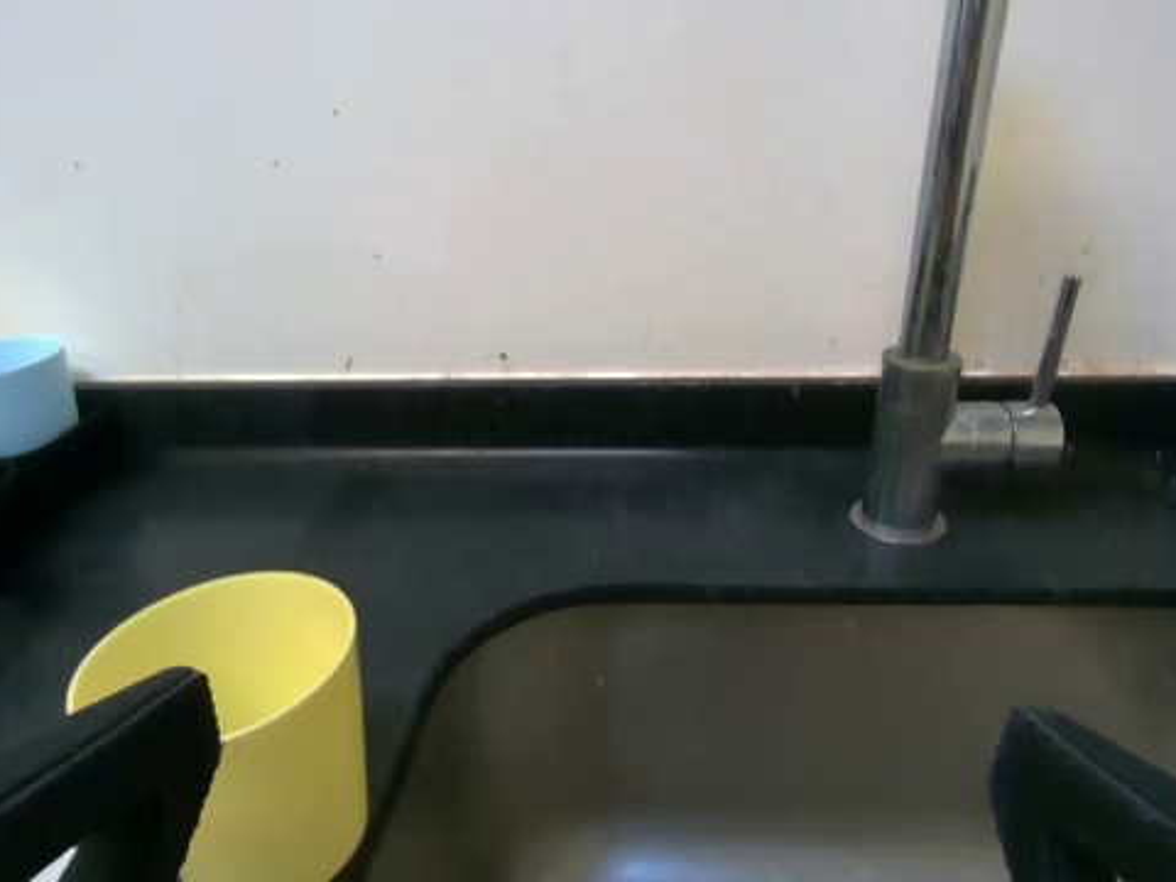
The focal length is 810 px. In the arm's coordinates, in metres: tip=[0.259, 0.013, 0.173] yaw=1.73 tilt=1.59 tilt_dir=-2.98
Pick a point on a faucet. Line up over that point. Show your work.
Faucet: at (939, 322)
Where the gripper would land: below the image
Gap right in the image ≈ 0.153 m
Gap up in the image ≈ 0.310 m
Image right, in the arm's axes = (cos(yaw), sin(yaw)) = (cos(1.73), sin(1.73)) = (-0.159, 0.987)
Image up, in the arm's axes = (-sin(yaw), cos(yaw)) = (-0.987, -0.159)
Move = gap right * image right + gap up * image up = 0.153 * (-0.159, 0.987) + 0.310 * (-0.987, -0.159) = (-0.330, 0.102) m
Target = tip + move = (0.259, 0.013) + (-0.330, 0.102) = (-0.071, 0.115) m
Distance to move = sqrt((-0.330)^2 + 0.102^2) = 0.345 m
Lined up already (within 0.02 m)? 0.345 >= 0.02, so no
